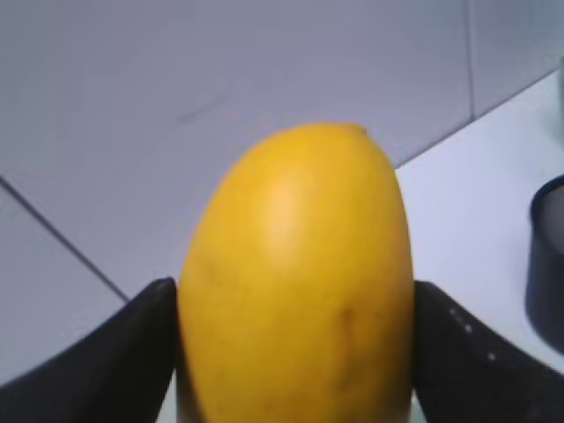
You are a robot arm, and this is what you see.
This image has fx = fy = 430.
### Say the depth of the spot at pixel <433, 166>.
Depth: 0.42 m.

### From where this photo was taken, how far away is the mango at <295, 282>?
Somewhere near 0.08 m.

